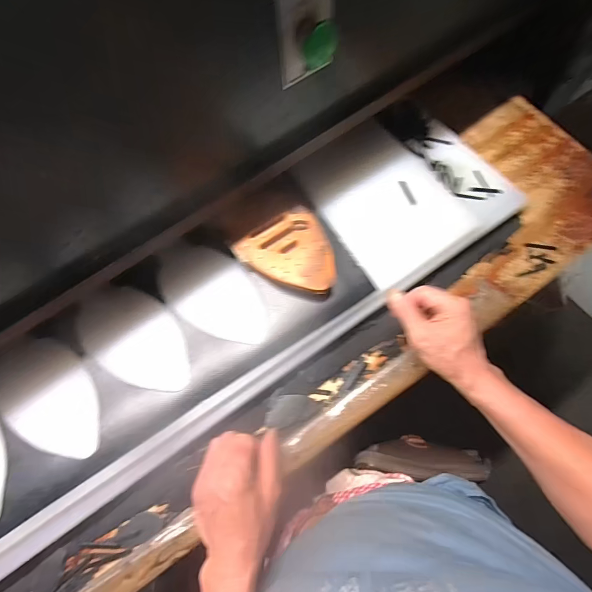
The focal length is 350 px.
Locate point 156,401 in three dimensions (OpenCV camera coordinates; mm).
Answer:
(-159, 120, 393)

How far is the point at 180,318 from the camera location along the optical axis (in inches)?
16.95

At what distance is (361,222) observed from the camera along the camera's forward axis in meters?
0.480

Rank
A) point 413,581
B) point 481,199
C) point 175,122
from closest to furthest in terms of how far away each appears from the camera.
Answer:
1. point 413,581
2. point 175,122
3. point 481,199

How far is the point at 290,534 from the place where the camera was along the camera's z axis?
41.0cm

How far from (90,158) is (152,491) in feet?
1.241

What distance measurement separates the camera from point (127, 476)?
0.392 m

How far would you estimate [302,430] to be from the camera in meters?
0.408

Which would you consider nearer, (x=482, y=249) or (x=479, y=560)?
(x=479, y=560)

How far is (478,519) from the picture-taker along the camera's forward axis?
33.7 centimetres

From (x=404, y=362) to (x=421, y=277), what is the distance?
114mm

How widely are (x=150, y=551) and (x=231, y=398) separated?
175mm

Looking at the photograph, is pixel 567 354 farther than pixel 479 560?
Yes

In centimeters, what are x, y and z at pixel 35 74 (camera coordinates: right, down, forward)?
(-23.3, -19.9, 31.1)

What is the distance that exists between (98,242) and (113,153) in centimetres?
9.9

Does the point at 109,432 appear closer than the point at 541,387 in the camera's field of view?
Yes

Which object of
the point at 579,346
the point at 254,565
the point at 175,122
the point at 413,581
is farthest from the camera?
the point at 579,346

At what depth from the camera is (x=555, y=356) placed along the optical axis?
135.2cm

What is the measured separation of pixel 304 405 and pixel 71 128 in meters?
0.391

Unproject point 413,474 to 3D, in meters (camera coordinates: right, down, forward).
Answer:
(0.151, 0.229, 0.445)

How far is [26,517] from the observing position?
36.4 cm

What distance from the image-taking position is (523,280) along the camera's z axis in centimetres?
48.5

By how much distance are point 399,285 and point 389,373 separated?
111mm
